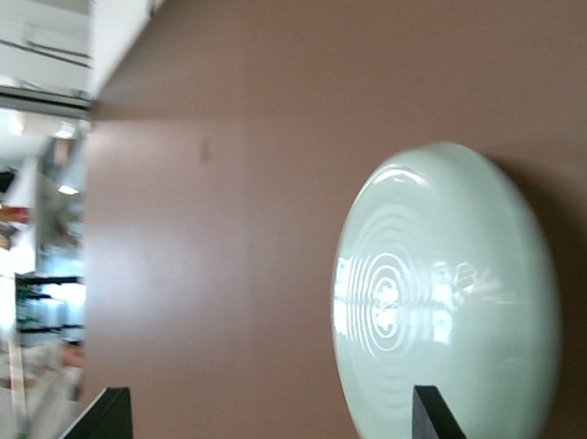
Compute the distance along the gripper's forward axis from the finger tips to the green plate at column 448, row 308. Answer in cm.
6.6 centimeters
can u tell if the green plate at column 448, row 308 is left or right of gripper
Right
